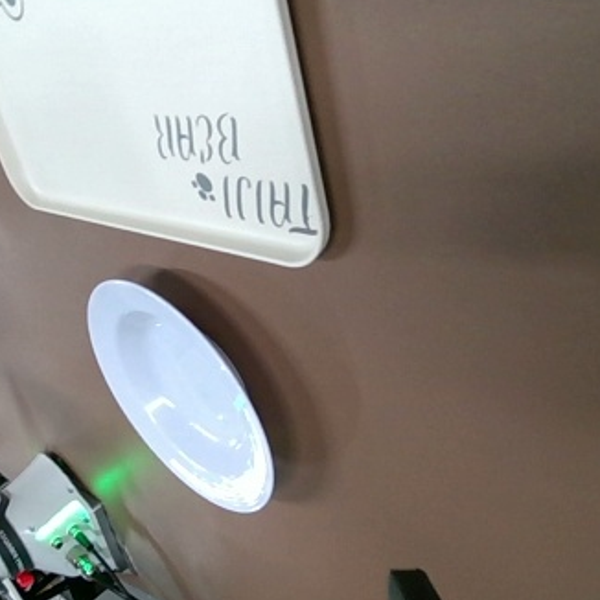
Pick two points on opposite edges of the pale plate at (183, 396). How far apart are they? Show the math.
Physical size: about 21.4 cm
Opposite edges: (106, 282), (258, 510)
Size in pixels = sqrt((258 - 106)^2 + (510 - 282)^2) = 274 px
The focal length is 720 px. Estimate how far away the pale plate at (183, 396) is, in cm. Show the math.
Distance from the camera = focal length * physical size / size in pixels = 720 * 21.4 / 274 = 56.2 cm
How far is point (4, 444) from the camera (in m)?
1.37
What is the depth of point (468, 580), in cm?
45.8
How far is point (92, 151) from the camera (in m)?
0.53
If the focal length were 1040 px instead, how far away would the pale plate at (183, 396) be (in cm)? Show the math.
Distance from the camera = focal length * physical size / size in pixels = 1040 * 21.4 / 274 = 81.2 cm
